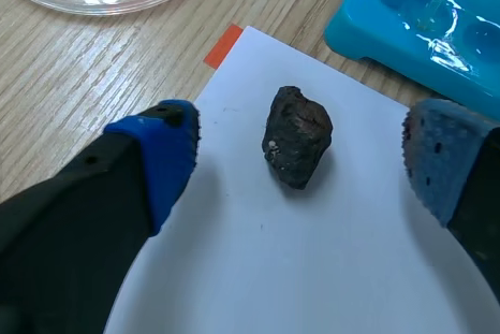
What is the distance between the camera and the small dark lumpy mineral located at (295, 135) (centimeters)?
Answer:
~11.4 centimeters.
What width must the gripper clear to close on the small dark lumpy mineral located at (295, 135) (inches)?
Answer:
~0.7 inches.
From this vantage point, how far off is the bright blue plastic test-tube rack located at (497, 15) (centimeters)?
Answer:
~14.4 centimeters.
